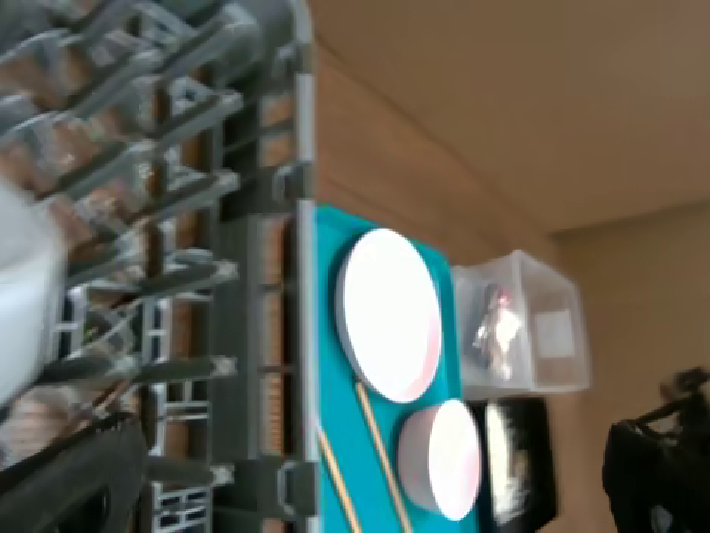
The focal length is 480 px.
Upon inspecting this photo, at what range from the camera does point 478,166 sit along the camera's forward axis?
2.711 ft

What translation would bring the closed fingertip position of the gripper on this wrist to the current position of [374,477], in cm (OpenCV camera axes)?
(1.6, 17.2, 37.1)

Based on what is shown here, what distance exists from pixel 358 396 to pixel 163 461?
0.226 m

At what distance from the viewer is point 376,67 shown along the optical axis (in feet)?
1.893

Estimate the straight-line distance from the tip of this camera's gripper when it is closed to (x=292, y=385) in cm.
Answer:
20.2

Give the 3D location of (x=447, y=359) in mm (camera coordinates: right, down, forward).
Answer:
(122, 121, 625)

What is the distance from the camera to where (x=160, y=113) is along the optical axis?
345 mm

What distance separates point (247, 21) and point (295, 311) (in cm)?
21.9

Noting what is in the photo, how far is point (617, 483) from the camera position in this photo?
0.289ft

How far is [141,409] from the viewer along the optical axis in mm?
300

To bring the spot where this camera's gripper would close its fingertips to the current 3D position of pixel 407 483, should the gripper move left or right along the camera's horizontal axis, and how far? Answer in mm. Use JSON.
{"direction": "right", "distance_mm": 50}

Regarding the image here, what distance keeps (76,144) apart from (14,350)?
17.8 cm

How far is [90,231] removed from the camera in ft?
0.952

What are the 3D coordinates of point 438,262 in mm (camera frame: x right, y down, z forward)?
(112, -5, 641)

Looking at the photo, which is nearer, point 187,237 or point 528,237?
point 187,237

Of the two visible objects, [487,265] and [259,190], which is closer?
[259,190]

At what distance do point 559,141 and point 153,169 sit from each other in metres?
0.636

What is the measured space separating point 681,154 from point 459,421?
637 mm

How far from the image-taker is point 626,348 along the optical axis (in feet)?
3.666

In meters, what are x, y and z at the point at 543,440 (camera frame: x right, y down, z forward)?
(0.319, 0.294, 0.794)

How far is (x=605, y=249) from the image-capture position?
3.880ft

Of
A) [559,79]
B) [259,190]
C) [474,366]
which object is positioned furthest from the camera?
[474,366]

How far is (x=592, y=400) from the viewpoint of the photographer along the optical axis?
113.7 centimetres

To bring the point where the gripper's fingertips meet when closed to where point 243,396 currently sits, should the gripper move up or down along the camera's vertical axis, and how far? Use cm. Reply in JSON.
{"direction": "down", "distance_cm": 4.8}

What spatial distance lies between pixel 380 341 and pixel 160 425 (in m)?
0.260

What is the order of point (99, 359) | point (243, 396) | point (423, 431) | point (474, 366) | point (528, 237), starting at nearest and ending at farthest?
point (99, 359) < point (243, 396) < point (423, 431) < point (474, 366) < point (528, 237)

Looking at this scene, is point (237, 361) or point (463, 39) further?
point (463, 39)
